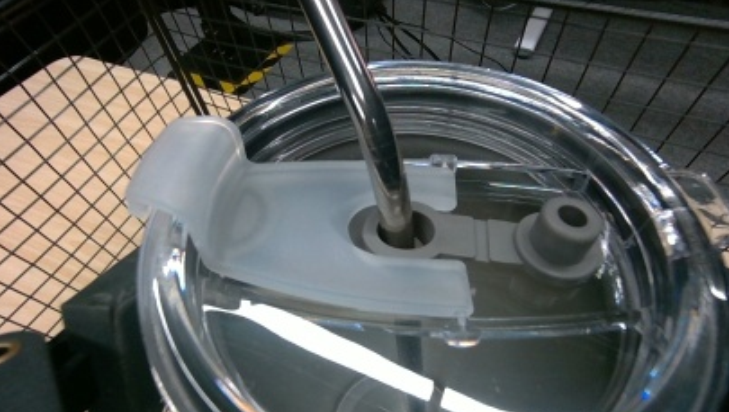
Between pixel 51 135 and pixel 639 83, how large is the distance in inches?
61.14

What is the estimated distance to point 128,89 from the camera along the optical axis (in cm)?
37.7

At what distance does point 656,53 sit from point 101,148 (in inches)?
67.26

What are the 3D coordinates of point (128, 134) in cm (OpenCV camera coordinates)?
(-20.6, -6.3, 34.1)

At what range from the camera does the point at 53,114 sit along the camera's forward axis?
14.45 inches

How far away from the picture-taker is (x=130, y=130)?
1.129ft

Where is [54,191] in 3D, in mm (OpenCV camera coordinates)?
(-259, -12, 328)

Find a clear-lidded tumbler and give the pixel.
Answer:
[672,259]

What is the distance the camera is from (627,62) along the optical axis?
1343mm

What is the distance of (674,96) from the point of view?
48.28 inches

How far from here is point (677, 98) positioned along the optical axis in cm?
122.2

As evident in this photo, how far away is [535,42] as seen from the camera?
1.369 metres

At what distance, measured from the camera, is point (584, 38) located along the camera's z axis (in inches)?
56.13

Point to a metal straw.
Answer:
(353, 81)
